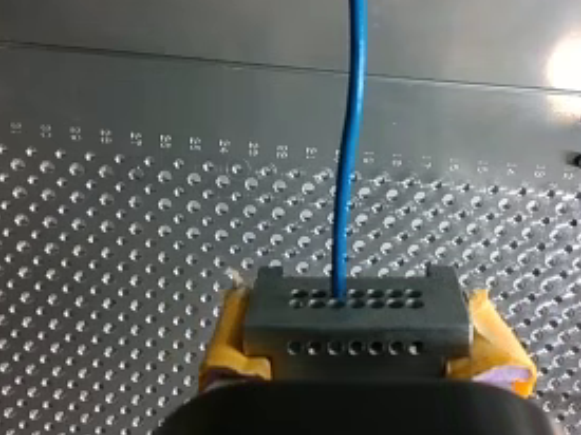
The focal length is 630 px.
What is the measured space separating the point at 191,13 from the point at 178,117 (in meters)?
0.068

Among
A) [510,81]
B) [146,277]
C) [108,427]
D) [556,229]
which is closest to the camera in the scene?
[510,81]

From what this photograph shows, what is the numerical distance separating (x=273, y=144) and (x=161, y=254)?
0.381 ft

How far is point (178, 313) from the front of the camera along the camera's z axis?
483 millimetres

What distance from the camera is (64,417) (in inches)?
20.47

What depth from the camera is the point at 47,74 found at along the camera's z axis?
43.8 cm

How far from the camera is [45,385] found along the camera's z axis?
0.510 m

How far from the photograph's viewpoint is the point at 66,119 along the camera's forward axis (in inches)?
17.54

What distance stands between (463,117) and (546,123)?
0.056 meters

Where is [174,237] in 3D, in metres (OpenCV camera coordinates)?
(-0.083, 0.014, 0.465)

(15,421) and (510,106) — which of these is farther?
(15,421)

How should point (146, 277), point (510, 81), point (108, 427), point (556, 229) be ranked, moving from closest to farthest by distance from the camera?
point (510, 81), point (556, 229), point (146, 277), point (108, 427)

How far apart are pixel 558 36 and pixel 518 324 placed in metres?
0.208

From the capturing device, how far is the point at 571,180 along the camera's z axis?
0.430m

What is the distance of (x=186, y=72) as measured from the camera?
0.430 metres

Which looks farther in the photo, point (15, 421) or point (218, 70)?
point (15, 421)

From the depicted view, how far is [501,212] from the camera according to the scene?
0.441 meters

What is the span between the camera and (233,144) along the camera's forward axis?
1.450 feet

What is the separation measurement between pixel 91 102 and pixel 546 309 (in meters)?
0.355

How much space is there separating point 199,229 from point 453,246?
0.183m

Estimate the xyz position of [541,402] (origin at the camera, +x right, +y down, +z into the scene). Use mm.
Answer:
(197, 145, 485)

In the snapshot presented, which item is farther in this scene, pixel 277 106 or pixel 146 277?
pixel 146 277

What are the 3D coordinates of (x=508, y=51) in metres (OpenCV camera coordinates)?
(0.143, -0.109, 0.409)
